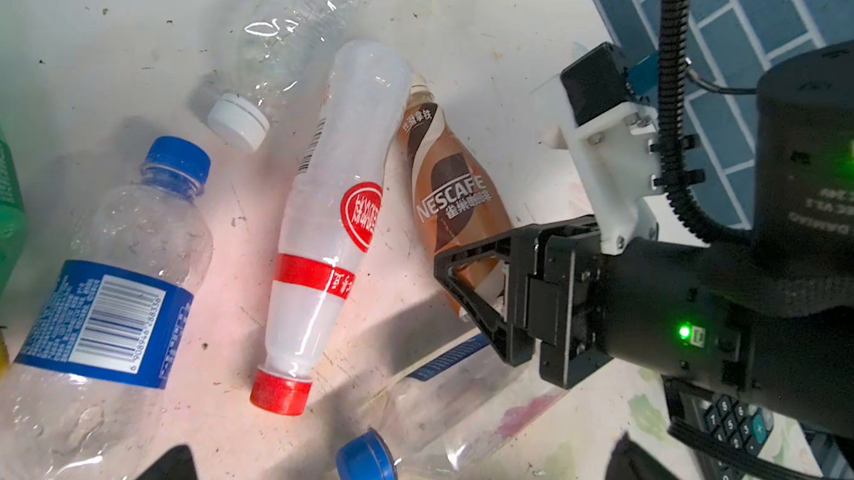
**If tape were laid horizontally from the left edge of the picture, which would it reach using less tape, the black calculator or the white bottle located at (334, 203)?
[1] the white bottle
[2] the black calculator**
1

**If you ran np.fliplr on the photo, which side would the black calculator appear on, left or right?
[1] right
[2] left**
2

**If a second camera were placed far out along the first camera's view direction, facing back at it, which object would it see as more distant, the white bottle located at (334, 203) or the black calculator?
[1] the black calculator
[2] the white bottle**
2

